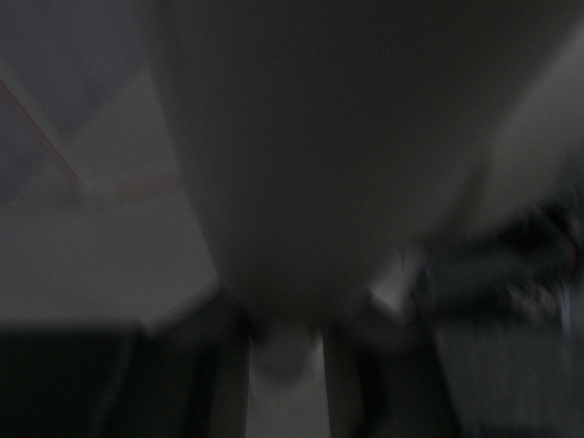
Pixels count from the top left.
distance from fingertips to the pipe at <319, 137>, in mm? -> 105
